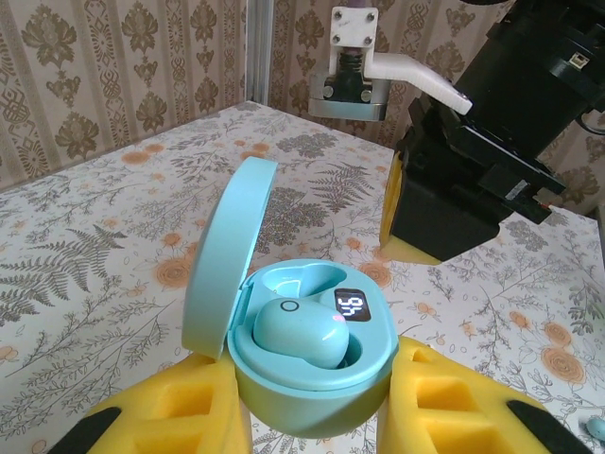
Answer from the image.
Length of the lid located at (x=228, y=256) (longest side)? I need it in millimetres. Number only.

44

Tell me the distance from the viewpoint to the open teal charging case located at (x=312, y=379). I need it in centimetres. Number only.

7.1

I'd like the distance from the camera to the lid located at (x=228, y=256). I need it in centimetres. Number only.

7.1

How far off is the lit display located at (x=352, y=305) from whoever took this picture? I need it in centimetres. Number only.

9.4

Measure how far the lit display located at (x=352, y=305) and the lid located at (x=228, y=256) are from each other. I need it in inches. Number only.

1.5

